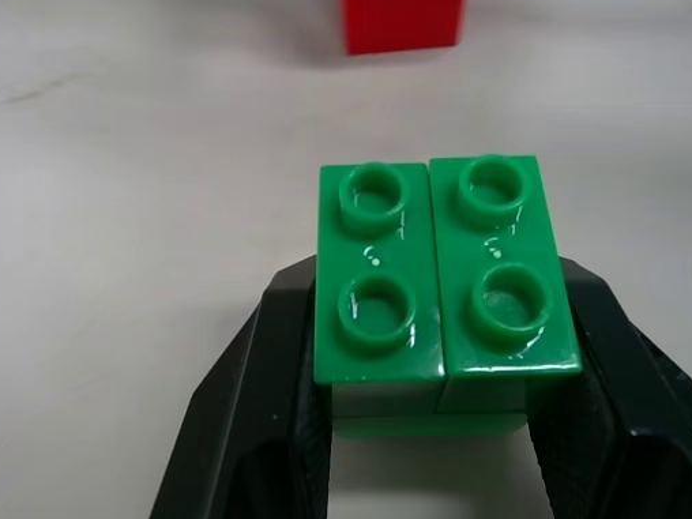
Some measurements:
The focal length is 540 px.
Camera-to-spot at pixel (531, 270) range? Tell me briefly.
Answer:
I'd estimate 6.8 centimeters.
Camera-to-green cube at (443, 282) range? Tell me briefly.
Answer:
I'd estimate 7.1 centimeters.
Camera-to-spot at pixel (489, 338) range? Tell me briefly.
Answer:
I'd estimate 6.6 centimeters.
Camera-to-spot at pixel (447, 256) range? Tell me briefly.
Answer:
I'd estimate 7.2 centimeters.
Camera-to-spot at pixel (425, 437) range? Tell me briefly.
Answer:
I'd estimate 8.9 centimeters.
